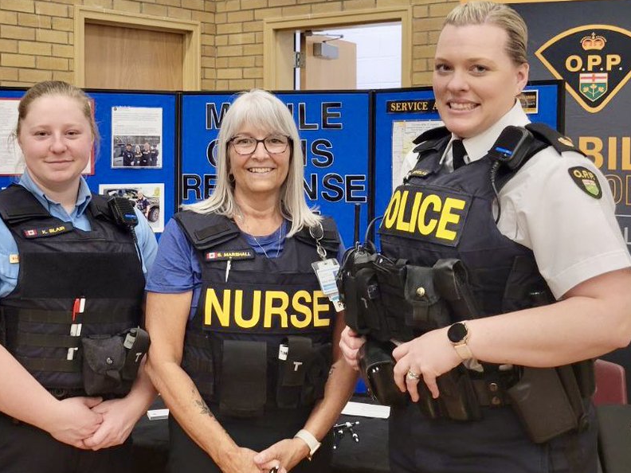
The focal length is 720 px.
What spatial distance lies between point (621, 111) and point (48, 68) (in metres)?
3.64

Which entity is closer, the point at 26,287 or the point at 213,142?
the point at 26,287

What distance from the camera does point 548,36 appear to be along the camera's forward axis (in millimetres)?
3731

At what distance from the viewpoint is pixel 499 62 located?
1.31 metres

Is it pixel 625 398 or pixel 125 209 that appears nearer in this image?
pixel 125 209

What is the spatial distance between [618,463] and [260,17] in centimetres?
467

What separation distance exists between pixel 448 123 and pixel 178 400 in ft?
2.81

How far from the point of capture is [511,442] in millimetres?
1264

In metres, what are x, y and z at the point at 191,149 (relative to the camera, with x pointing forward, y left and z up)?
(3.76, 0.63, 0.45)

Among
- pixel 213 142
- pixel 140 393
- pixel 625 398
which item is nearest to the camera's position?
pixel 140 393

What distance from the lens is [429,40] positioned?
193 inches

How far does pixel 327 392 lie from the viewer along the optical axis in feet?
5.61

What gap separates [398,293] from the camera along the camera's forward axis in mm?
1344

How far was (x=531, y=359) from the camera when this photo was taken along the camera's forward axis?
120 cm

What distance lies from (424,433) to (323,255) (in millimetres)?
539

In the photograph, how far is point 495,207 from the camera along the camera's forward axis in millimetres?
1282

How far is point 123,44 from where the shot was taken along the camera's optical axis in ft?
17.8

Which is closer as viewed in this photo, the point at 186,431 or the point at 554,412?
the point at 554,412

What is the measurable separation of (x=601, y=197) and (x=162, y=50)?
4.96 meters

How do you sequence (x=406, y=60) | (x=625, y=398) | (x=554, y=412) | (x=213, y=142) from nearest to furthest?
(x=554, y=412)
(x=625, y=398)
(x=213, y=142)
(x=406, y=60)

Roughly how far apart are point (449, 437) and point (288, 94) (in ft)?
8.35

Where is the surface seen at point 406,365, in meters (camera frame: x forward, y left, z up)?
(1.27, -0.16, -0.23)

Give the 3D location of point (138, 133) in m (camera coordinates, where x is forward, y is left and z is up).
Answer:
(3.77, 0.91, 0.53)
